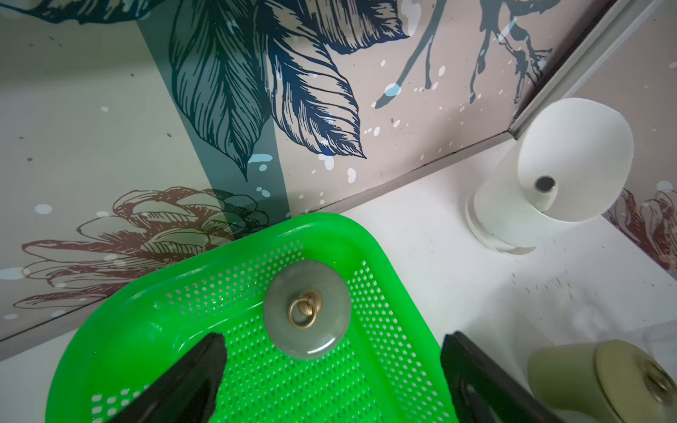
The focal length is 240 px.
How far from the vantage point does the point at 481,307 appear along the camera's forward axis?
32.3cm

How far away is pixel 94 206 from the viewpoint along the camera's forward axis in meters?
0.225

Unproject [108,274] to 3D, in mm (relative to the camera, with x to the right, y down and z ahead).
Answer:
(-266, 75, 281)

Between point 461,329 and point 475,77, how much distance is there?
14.50 inches

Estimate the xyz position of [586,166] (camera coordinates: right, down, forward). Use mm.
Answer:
(323, -49, 304)

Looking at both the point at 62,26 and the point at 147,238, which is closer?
the point at 62,26

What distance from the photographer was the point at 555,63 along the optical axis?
1.622 feet

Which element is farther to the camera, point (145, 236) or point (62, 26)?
point (145, 236)

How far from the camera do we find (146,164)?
0.730ft

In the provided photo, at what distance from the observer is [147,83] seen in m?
0.180

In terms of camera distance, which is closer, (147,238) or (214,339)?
(214,339)

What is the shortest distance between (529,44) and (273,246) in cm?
52.1

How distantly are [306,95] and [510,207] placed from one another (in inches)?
11.34

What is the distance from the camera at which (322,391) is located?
25.2 cm

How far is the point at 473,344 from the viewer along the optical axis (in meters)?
0.083

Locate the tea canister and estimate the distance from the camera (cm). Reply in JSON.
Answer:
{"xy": [307, 309], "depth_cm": 20.4}

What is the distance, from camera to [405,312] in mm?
214

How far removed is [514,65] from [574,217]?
11.23 inches
